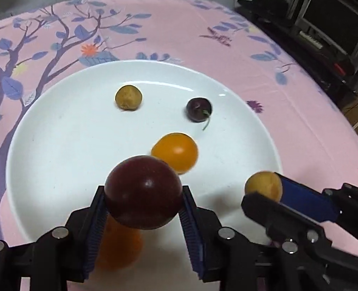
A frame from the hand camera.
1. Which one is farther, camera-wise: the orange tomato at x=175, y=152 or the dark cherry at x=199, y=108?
the dark cherry
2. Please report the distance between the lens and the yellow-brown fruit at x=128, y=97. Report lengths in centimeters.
22.2 cm
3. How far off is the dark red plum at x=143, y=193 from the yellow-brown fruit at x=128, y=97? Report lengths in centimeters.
14.8 cm
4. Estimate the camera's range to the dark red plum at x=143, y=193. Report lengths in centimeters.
9.9 cm
